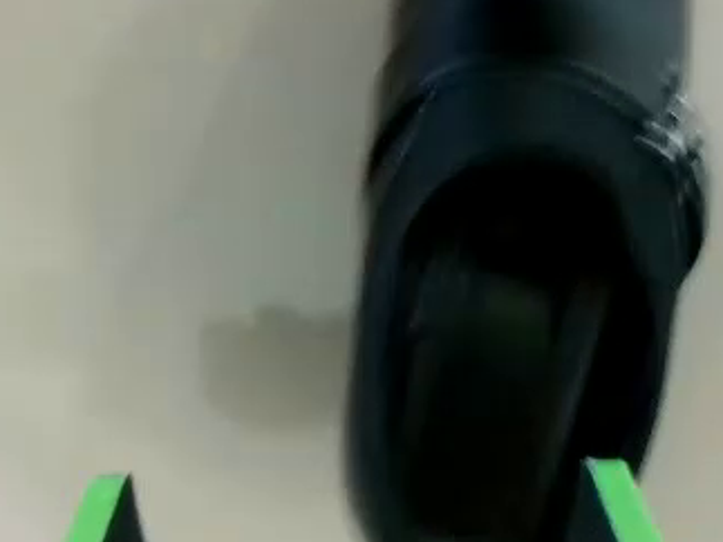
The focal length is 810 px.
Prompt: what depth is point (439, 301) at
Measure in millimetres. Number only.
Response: 164

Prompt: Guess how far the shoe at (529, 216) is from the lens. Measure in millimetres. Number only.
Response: 158

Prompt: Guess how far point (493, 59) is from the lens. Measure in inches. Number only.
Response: 6.0

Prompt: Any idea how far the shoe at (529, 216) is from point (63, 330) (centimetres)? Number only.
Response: 16.3

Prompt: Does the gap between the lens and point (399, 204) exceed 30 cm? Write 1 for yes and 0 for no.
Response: 0

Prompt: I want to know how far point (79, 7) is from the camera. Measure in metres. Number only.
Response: 0.239

